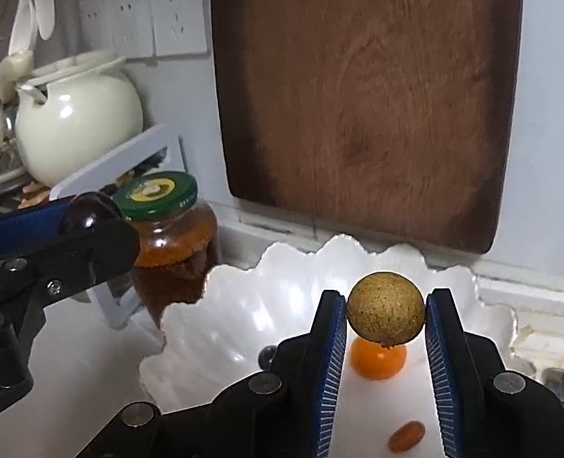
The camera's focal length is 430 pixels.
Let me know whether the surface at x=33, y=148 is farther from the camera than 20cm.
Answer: yes
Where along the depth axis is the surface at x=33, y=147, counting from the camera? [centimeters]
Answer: 39.0cm
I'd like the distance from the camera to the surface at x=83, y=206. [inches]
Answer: 5.6in
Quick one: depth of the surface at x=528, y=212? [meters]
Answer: 0.310m
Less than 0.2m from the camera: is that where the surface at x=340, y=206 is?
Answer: no
